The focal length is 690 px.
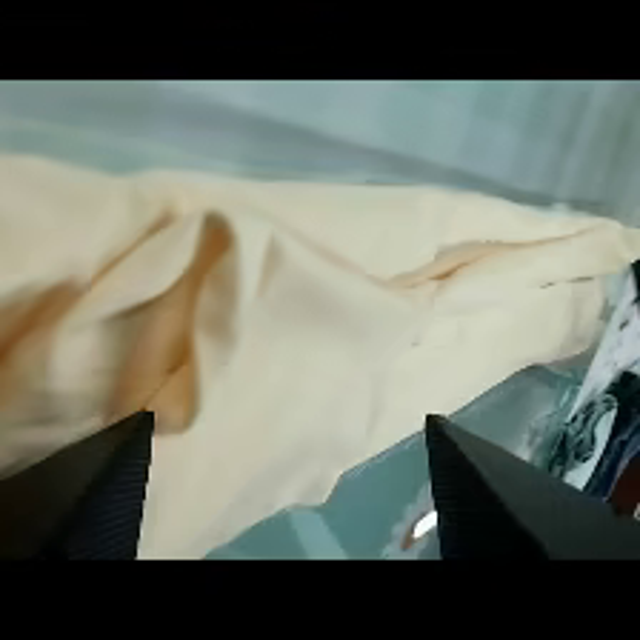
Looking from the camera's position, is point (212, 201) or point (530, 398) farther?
point (530, 398)

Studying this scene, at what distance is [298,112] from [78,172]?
0.282ft

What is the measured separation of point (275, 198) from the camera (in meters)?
0.238

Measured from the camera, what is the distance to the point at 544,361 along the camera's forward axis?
0.675 meters

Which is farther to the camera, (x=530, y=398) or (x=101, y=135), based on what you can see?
(x=530, y=398)

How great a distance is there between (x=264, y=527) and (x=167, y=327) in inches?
6.35

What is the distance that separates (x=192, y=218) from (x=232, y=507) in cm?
15.1

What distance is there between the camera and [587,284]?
0.681 m

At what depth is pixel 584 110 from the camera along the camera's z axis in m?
0.463

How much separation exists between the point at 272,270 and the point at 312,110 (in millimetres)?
58

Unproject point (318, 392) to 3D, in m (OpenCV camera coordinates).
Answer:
(0.009, 0.029, 0.320)

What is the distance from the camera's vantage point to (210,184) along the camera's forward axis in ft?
0.691

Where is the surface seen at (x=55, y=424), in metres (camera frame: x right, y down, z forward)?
(-0.071, 0.027, 0.200)

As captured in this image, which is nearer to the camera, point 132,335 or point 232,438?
point 132,335

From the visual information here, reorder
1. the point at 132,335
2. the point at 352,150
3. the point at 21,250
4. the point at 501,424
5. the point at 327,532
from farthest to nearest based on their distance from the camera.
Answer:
the point at 501,424, the point at 327,532, the point at 352,150, the point at 132,335, the point at 21,250

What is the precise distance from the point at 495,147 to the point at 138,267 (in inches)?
9.61

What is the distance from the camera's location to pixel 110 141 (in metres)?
0.176

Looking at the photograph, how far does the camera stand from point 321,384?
0.318 m

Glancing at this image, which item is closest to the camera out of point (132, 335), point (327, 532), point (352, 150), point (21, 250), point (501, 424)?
point (21, 250)

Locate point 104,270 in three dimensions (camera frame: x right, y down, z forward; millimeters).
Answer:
(-54, -17, 193)

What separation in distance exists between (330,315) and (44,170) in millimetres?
158

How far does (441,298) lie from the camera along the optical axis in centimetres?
39.0

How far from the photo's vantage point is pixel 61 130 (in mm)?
164
